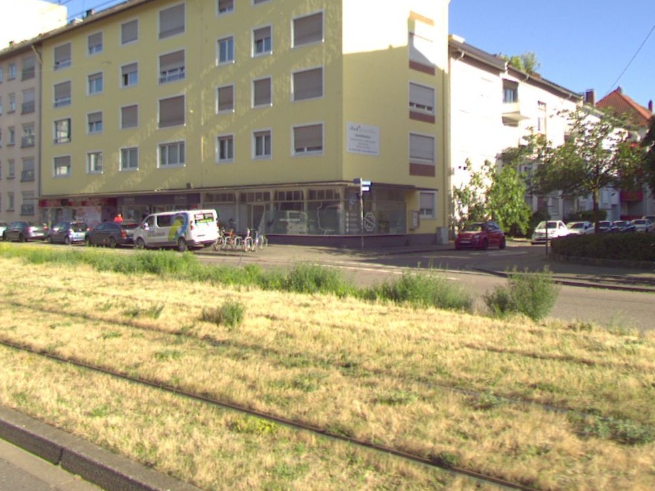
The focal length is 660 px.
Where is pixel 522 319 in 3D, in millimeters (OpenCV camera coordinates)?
(2631, 965, 9150)

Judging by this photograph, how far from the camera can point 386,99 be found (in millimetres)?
35186

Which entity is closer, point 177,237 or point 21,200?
point 177,237

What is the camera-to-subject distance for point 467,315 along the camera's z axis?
946 centimetres

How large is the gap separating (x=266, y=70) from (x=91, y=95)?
62.4ft

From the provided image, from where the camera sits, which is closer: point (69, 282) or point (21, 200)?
point (69, 282)

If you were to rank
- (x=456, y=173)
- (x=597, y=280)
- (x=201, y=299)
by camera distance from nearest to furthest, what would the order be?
(x=201, y=299) < (x=597, y=280) < (x=456, y=173)

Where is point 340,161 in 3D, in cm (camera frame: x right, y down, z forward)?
(59, -403, 3248)

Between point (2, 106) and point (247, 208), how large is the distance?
32.1 m

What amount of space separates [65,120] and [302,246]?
2594cm

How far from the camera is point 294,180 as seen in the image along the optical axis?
34.5 m

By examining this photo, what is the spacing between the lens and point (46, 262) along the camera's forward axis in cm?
1767

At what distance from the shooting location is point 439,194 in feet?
129

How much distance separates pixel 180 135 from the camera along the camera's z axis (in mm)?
40607

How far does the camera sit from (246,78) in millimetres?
36619

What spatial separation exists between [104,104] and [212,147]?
12495mm

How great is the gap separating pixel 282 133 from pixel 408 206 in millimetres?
8068

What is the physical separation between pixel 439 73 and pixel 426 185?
6753 millimetres

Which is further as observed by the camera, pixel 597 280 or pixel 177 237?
pixel 177 237

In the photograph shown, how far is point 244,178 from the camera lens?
3700 centimetres

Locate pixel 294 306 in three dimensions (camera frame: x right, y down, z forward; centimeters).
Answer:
(-51, 90, 1016)

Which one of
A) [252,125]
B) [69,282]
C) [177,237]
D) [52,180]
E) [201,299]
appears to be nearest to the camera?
[201,299]

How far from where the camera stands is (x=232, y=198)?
38.1m
